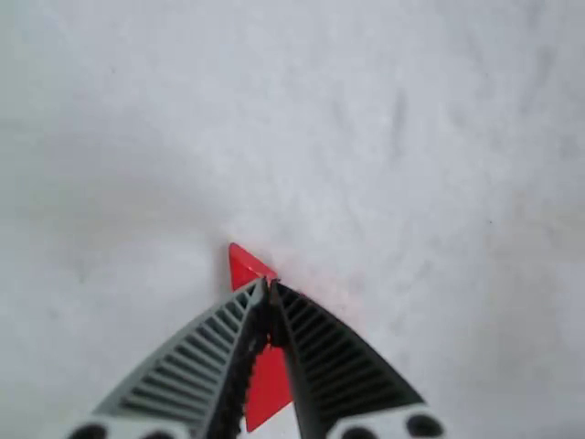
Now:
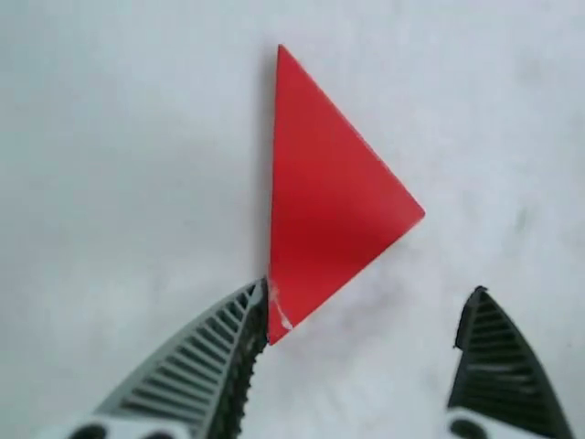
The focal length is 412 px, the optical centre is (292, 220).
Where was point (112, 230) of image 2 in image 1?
[42, 224]
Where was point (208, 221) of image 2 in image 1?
[119, 195]
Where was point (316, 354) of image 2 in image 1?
hidden
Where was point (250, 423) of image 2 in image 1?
hidden
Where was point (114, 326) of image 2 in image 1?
[83, 302]
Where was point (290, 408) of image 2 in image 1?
hidden
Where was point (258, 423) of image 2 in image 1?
hidden
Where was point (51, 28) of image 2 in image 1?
out of view
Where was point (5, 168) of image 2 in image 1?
out of view
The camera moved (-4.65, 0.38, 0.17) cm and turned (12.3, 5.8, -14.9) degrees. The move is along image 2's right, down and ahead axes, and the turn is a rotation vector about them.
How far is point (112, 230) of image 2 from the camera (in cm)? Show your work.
In image 1: (42, 224)
Lens distortion: small
Without the rotation = (42, 224) rotated by (-12.3, -5.8, 14.9) degrees = (-25, 240)
Shift in x = -25 − 112 = -137 px
Pixels from centre = -25 − 292 = -317 px
Depth = (focal length × move right − pixels from centre × move ahead) ÷ shift = (412 × (-4.65) − (-317) × 0.17) ÷ (-137) = (-1915.8 − (-53.89)) ÷ (-137) = -1861.91 ÷ (-137) = 13.6 cm
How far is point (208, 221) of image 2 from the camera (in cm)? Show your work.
In image 1: (119, 195)
Lens distortion: small
Without the rotation = (119, 195) rotated by (-12.3, -5.8, 14.9) degrees = (70, 232)
Shift in x = 70 − 208 = -138 px
Pixels from centre = 70 − 292 = -222 px
Depth = (focal length × move right − pixels from centre × move ahead) ÷ shift = (412 × (-4.65) − (-222) × 0.17) ÷ (-138) = (-1915.8 − (-37.74)) ÷ (-138) = -1878.06 ÷ (-138) = 13.6 cm
